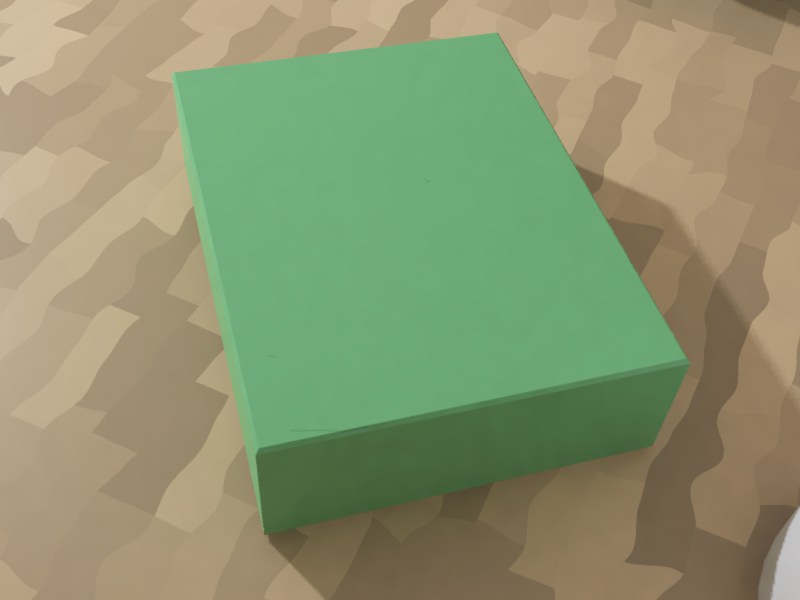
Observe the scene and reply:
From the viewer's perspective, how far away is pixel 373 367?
185 mm

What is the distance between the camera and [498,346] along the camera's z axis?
190 millimetres

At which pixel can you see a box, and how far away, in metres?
(412,279), 0.200 metres

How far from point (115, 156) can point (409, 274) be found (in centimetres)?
10.7

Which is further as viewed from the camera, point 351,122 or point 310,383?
point 351,122

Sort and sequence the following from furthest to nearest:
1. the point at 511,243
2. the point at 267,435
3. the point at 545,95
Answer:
the point at 545,95 → the point at 511,243 → the point at 267,435

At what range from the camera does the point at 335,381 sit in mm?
183

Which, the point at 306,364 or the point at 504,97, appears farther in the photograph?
the point at 504,97

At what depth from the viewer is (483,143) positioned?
229 millimetres

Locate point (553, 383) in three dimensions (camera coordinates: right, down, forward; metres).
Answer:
(0.029, 0.016, 0.185)

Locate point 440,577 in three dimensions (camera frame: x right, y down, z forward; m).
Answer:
(0.008, 0.054, 0.192)

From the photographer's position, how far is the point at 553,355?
0.190 meters

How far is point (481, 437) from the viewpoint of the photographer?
0.190 m

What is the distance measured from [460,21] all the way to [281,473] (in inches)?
7.31

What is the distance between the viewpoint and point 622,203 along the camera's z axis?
264mm

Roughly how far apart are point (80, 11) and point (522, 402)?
0.672 feet

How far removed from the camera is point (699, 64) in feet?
1.007

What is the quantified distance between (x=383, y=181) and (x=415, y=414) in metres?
0.062
